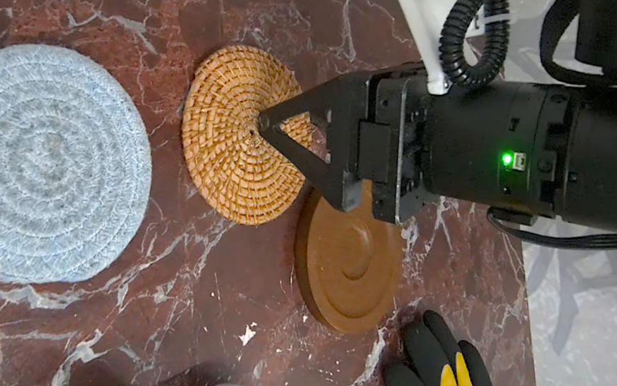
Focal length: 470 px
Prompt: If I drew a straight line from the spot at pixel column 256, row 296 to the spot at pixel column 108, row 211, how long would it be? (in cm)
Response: 11.8

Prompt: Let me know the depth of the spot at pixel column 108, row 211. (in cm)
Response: 22.7

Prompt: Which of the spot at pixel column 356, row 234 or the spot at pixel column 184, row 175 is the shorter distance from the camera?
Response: spot at pixel column 184, row 175

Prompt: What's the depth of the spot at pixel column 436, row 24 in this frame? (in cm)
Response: 23.9

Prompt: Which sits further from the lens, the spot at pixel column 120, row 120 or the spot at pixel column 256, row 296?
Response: spot at pixel column 256, row 296

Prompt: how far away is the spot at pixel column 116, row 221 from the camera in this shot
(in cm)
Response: 23.0

